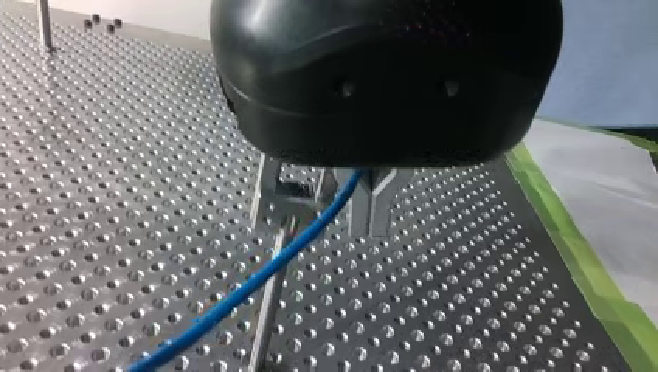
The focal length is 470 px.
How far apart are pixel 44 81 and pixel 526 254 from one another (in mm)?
496

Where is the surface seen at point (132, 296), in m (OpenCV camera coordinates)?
(-0.120, 0.057, 0.281)

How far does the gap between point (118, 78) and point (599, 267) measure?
52.4 cm

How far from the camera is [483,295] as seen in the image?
35.3 cm

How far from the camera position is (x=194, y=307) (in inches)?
11.24

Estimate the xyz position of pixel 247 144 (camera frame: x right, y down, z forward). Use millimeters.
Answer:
(-85, -55, 462)

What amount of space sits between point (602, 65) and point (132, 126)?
0.785 metres

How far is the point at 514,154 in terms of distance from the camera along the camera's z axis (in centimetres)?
60.1

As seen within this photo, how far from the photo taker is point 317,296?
1.029 feet

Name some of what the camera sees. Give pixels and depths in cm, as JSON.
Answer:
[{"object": "post", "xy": [267, 303], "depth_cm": 22.3}]

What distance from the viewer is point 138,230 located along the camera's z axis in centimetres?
32.8

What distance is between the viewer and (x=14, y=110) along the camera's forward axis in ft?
1.386

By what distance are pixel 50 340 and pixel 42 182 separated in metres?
0.150

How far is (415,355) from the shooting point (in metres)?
0.291

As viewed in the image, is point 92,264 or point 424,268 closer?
point 92,264

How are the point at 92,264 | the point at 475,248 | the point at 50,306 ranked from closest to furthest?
the point at 50,306, the point at 92,264, the point at 475,248

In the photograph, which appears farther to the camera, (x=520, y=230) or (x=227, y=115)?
(x=227, y=115)

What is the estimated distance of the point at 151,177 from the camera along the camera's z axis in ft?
1.255
